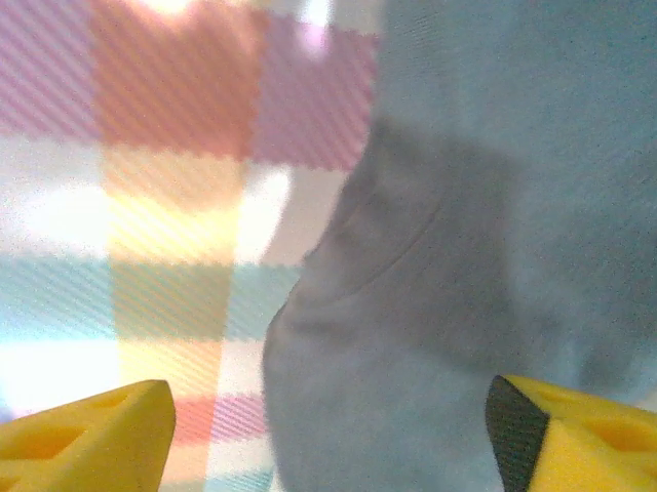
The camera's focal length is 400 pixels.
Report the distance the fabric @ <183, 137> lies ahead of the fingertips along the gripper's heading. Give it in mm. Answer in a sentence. The fingertips would draw level with the fabric @ <183, 137> after a forward move of 181 millimetres.
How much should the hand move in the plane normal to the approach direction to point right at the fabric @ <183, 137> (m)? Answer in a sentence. Move the gripper 0.088 metres to the left and 0.024 metres up.
